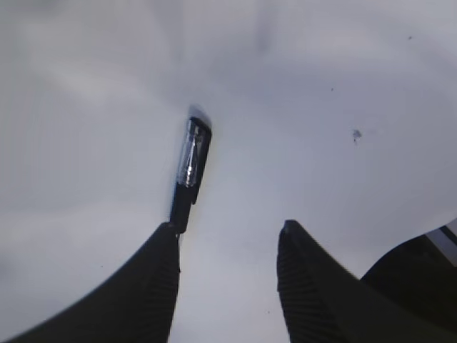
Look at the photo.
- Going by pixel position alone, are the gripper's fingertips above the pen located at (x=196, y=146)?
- No.
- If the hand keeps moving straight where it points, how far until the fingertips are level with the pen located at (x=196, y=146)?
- Roughly 69 millimetres.
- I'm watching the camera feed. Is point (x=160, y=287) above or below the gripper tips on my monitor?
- In the photo, point (x=160, y=287) is below the gripper tips.
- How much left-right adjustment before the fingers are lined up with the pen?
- I'd say 15 millimetres to the left.
